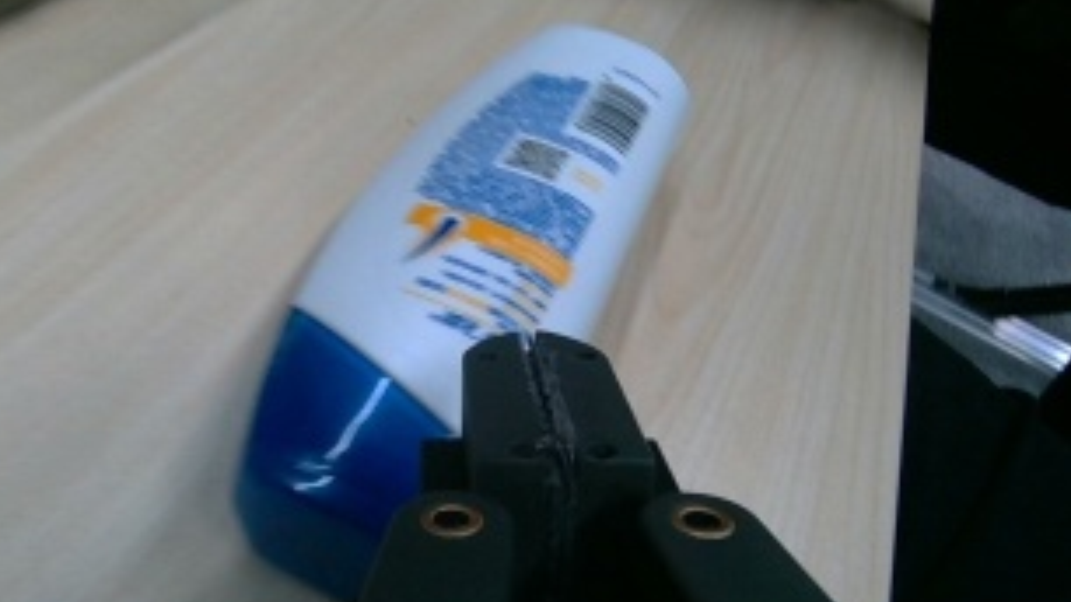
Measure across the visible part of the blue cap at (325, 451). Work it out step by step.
Real span ≈ 4.1 cm
Edge pixels: (266, 558), (374, 366)
Span in the image = √((374 − 266)² + (558 − 366)²) = 220 px
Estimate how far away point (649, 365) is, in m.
0.19
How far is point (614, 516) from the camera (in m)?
0.08
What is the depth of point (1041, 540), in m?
0.29
